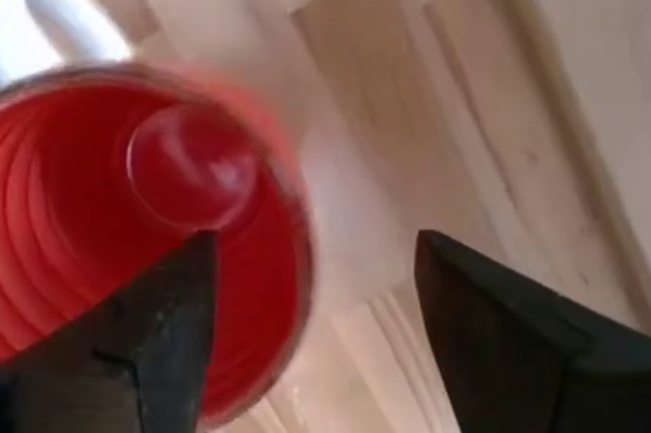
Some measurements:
Current distance from fingertips to the white handle (cm)? -> Distance from the claw tips to the white handle is estimated at 9cm.
From where this photo was taken, how far away is the red mug (cm)? -> The range from the camera to the red mug is 20cm.
How far left/right must the TCP travel to sit in line with the red mug (cm)? -> Relative to the jaws, the side-to-side position of the red mug is 7cm to the left.
